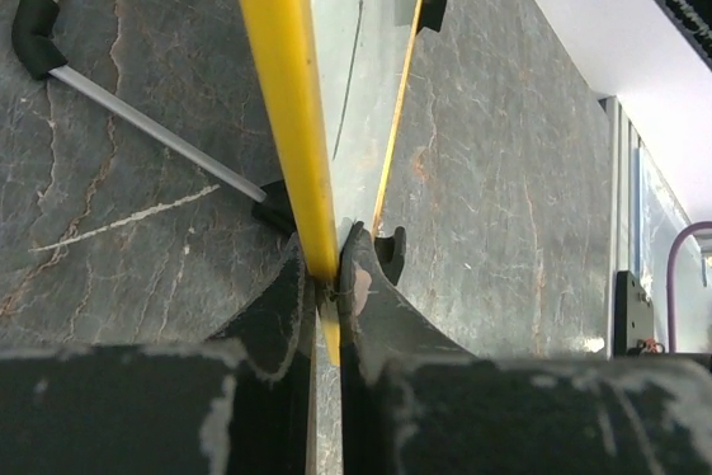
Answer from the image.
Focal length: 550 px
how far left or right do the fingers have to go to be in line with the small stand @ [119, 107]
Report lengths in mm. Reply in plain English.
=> Roughly 71 millimetres to the left for the small stand @ [119, 107].
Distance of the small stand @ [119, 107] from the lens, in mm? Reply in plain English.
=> 184 millimetres.
